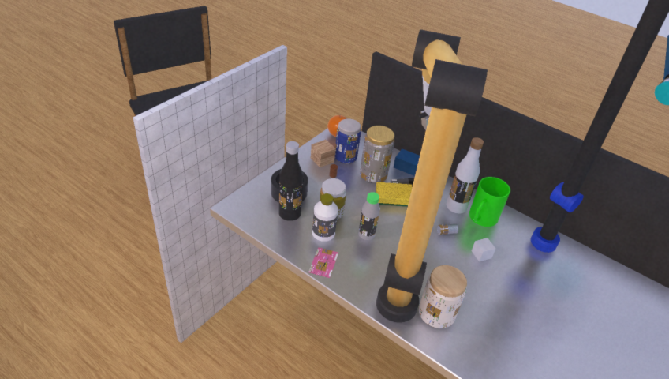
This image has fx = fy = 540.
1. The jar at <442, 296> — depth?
115 cm
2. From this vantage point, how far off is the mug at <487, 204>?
143 cm
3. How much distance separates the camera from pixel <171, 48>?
252 cm
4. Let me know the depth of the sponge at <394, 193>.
151 cm
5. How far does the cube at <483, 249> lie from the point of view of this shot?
136 cm
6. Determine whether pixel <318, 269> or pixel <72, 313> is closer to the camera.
Pixel <318, 269>
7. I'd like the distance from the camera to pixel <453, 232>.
144 cm
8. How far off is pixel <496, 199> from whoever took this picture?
141 cm
